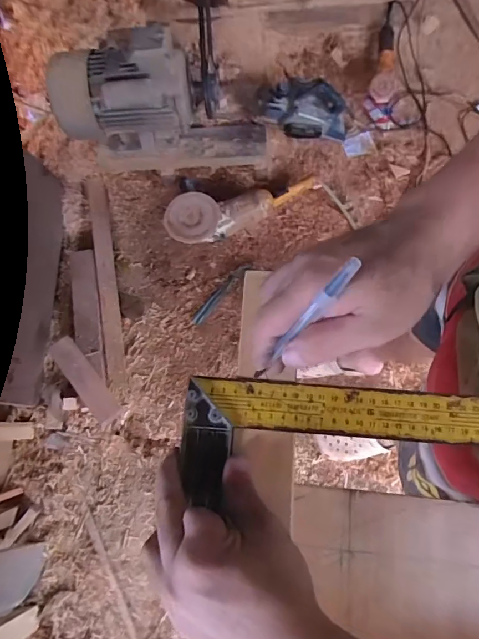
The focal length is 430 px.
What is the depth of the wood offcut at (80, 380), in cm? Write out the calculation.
Edges: (58, 340), (113, 420)
Real size ≈ 29.3 cm
Size in the image = √((113 - 58)² + (420 - 340)²) = 97 px
Distance from the camera = focal length × real size / size in the image = 430 × 29.3 / 97 = 129.9 cm
